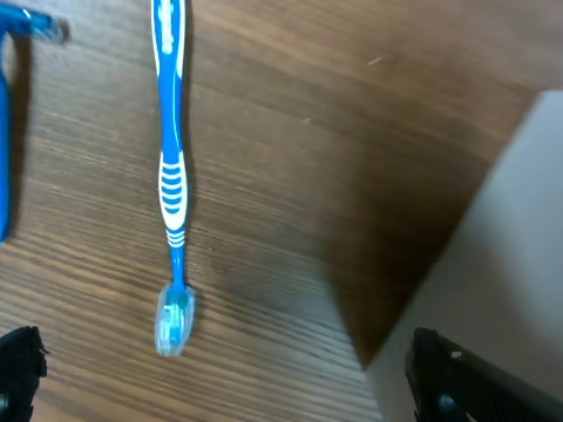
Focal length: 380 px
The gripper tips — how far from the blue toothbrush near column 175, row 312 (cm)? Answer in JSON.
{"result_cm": 10.6}
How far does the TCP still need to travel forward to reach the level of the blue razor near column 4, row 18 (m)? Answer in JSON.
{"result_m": 0.095}
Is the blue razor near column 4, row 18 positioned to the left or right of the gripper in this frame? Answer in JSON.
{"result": "left"}
